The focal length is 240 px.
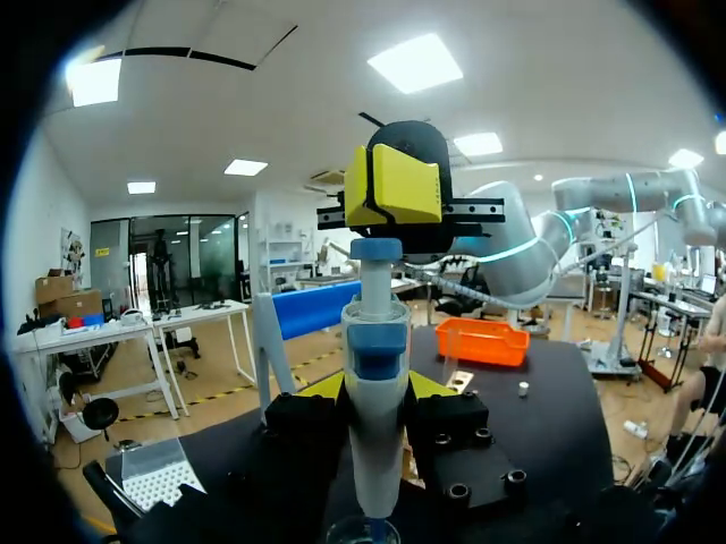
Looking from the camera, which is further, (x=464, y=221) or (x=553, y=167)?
(x=553, y=167)

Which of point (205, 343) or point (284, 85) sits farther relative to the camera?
point (205, 343)

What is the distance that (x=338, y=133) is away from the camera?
8.330 feet

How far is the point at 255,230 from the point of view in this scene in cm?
443.8

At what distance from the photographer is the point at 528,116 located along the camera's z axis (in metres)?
1.77

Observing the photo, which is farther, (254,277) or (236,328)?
(254,277)

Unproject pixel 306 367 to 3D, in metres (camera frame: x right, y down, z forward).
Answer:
(-0.674, 0.843, 2.242)

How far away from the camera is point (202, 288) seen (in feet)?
15.01

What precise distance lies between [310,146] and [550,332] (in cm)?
415.8

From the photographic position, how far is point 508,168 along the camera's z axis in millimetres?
3281

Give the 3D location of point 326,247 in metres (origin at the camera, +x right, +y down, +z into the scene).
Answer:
(-0.631, -0.469, 3.091)

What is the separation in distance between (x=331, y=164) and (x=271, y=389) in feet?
11.25

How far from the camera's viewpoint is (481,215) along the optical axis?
0.15 meters

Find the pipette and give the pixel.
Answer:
(374, 329)

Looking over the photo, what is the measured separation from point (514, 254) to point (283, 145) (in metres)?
3.34

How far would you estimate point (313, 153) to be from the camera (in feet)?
10.11

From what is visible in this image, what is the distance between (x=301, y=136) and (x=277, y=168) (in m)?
1.18

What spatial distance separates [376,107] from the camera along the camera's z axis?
200.6 cm
